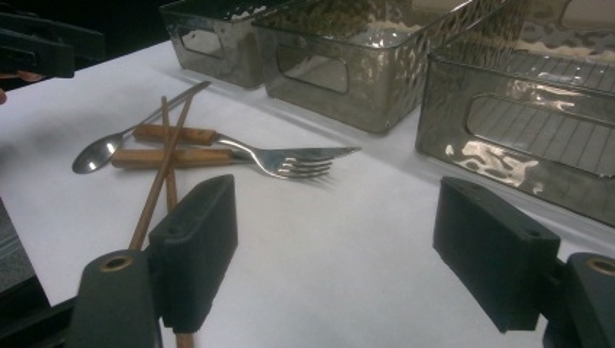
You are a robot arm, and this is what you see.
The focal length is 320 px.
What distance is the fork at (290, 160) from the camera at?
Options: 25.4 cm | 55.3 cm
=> 25.4 cm
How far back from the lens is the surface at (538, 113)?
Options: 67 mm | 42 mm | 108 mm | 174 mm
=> 174 mm
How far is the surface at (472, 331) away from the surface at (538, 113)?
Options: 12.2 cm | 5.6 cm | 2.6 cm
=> 12.2 cm
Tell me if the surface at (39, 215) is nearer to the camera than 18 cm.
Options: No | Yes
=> No
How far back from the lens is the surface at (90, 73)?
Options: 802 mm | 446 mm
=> 446 mm
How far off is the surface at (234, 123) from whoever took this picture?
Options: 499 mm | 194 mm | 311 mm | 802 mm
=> 311 mm
